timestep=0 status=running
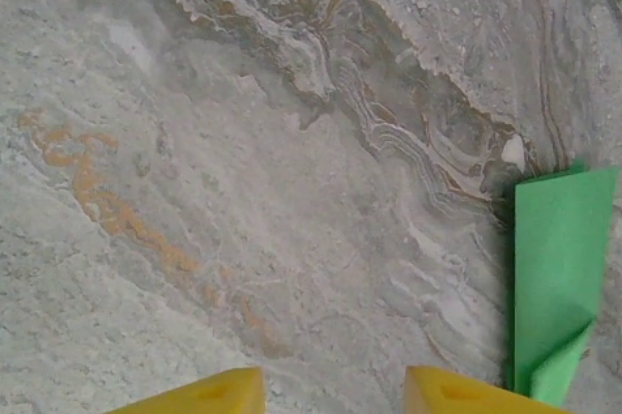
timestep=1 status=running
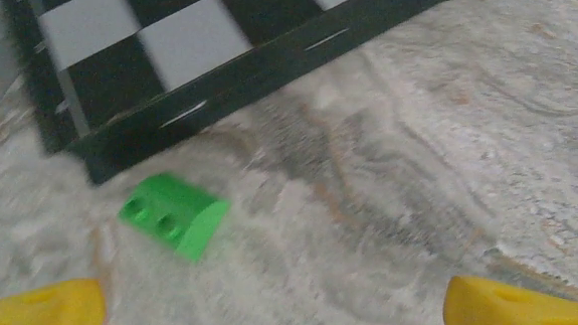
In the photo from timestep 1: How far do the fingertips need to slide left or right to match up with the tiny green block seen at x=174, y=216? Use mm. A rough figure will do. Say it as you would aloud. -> Forty millimetres left.
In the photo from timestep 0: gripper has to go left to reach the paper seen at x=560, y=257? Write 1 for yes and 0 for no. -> 0
